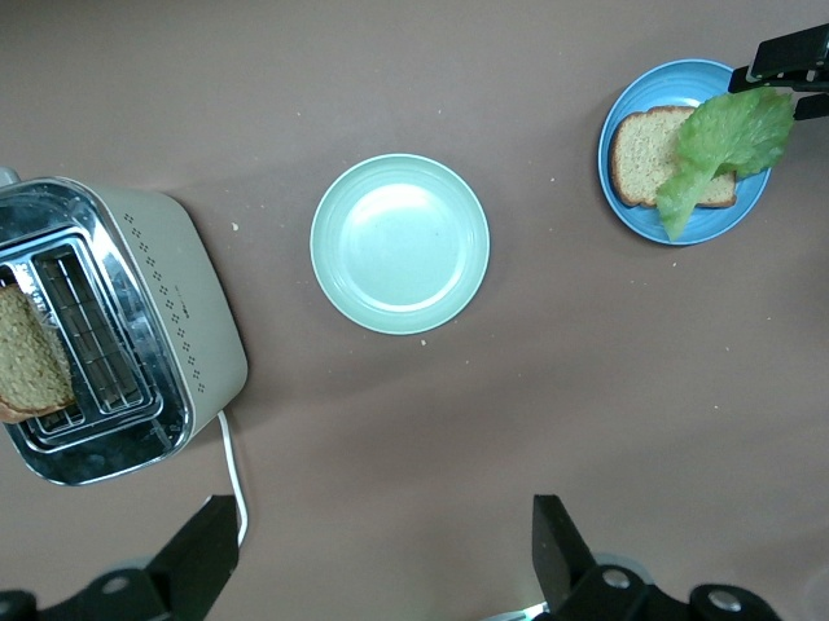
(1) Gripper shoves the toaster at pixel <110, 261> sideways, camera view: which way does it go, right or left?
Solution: left
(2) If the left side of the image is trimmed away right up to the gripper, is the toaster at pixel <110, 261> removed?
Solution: yes
